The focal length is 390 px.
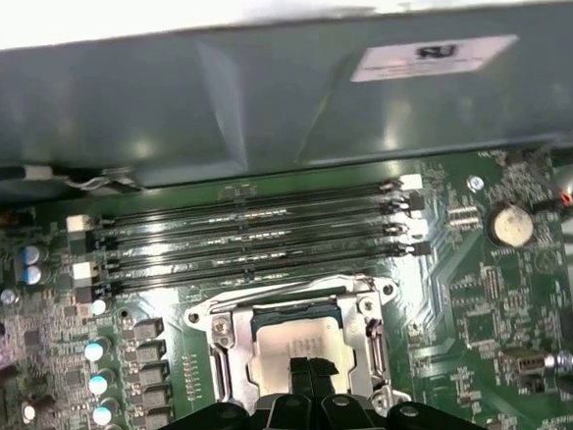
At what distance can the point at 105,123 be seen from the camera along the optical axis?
0.101 m

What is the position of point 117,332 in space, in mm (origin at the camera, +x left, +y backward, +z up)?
(79, -179, -55)

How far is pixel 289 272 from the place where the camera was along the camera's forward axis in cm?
18.6

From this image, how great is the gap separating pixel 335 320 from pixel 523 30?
13.6 centimetres

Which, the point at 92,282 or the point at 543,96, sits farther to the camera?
the point at 92,282

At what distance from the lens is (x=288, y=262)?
186mm

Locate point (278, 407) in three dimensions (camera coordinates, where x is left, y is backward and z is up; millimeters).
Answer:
(2, -109, -55)

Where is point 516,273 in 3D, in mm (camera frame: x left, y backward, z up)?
(-117, -196, -30)

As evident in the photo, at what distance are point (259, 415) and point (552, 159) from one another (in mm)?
208

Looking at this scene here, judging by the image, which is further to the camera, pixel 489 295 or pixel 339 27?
pixel 489 295

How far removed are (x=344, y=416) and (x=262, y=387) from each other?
0.264ft

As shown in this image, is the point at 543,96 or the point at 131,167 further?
the point at 131,167

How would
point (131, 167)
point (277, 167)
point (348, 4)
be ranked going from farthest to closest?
point (277, 167) → point (131, 167) → point (348, 4)

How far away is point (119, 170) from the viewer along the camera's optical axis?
0.519 feet

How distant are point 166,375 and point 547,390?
190mm

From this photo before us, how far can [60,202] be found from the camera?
0.594 ft

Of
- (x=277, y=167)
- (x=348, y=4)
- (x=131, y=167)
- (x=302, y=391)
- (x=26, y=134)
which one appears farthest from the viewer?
(x=277, y=167)

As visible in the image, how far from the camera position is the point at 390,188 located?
0.186m

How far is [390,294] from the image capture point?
0.623 ft

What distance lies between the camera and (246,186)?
0.613 ft

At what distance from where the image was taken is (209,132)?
0.390ft

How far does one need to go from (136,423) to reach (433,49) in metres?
0.192
